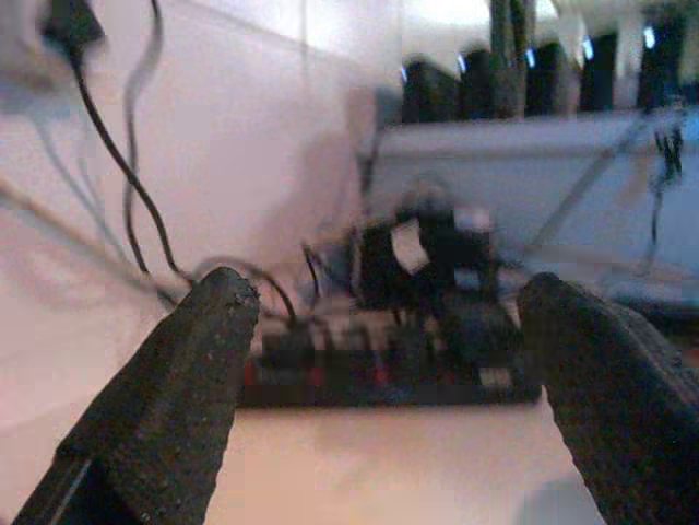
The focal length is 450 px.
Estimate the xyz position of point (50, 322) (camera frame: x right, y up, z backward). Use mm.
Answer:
(-219, -42, -318)

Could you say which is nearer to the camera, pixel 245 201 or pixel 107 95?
pixel 107 95

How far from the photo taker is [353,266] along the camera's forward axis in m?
0.581

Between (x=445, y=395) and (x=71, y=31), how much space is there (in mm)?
341

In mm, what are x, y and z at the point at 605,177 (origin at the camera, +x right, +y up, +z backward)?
(288, 99, -501)

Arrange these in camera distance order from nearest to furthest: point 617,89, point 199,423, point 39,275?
point 199,423 → point 39,275 → point 617,89

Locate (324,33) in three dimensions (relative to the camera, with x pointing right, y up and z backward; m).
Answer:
(-0.036, 0.296, -0.564)

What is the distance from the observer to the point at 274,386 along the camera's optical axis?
0.330 metres

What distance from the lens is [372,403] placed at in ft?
1.106

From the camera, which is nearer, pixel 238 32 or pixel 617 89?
pixel 238 32

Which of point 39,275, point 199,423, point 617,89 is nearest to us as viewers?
point 199,423

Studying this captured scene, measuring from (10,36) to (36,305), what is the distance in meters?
0.171

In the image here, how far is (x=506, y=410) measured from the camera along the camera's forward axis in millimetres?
337

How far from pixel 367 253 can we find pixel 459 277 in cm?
11.3

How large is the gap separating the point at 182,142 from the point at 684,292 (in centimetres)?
53.7

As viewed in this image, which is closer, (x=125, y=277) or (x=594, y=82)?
(x=125, y=277)

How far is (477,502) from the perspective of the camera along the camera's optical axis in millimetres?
245

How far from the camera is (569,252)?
535mm

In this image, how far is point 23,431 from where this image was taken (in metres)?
0.305

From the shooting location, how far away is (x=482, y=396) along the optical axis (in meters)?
0.331

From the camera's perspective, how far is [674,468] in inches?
2.22

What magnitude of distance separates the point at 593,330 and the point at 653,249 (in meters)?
0.508

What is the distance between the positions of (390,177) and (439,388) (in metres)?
0.392
